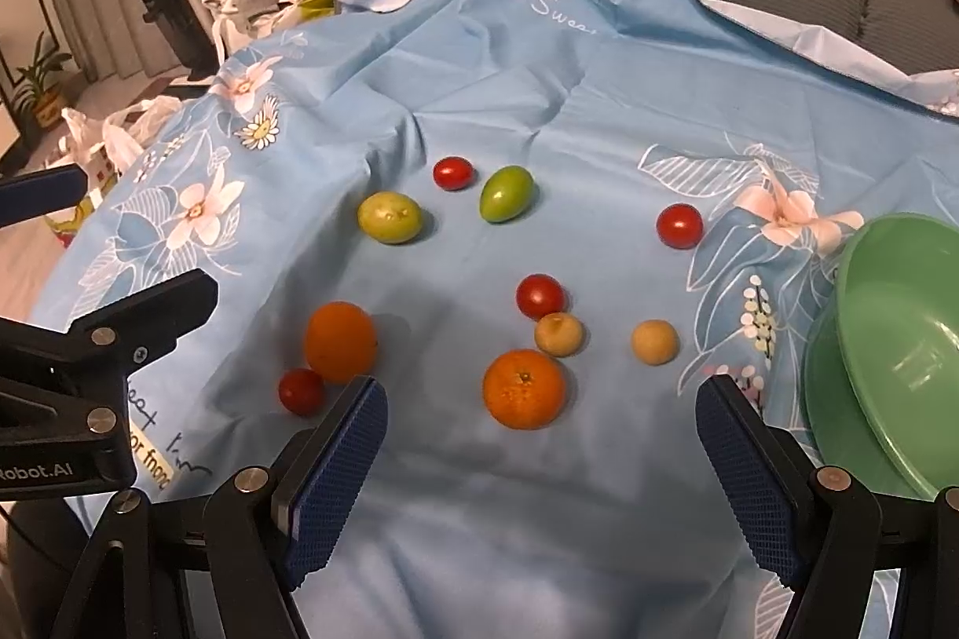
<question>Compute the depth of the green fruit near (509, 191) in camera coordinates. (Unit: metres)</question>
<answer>about 0.329 m</answer>
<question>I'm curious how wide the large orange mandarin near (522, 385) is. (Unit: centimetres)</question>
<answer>about 4.2 cm</answer>
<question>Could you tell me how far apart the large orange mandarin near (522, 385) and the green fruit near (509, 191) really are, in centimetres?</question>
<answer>about 14.7 cm</answer>
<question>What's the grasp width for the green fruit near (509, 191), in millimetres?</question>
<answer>about 45 mm</answer>
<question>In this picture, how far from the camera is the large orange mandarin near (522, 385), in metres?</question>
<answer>about 0.230 m</answer>
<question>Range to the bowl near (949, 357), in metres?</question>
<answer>about 0.254 m</answer>
